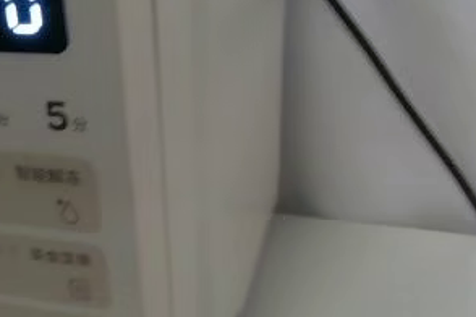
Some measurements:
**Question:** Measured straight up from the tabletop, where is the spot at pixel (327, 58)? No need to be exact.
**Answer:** About 12 cm.

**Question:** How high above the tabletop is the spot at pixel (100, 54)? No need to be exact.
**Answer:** About 21 cm.

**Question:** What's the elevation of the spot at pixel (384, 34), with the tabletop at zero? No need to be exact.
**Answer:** About 14 cm.

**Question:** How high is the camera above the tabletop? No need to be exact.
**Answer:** About 25 cm.

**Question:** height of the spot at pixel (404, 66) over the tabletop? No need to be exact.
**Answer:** About 12 cm.

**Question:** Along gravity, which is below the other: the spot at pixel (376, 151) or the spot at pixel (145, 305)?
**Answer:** The spot at pixel (376, 151).

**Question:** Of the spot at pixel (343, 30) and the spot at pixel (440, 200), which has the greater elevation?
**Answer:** The spot at pixel (343, 30).

